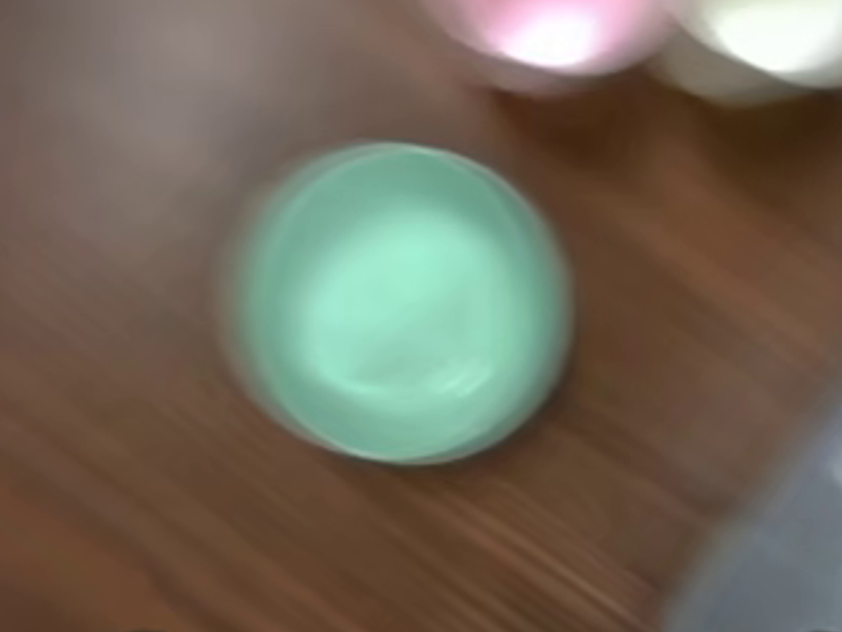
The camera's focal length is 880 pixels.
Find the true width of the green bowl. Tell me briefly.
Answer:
The green bowl has a width of 141 mm.
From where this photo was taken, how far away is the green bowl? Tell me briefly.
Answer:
In camera coordinates, the green bowl has a depth of 374 mm.
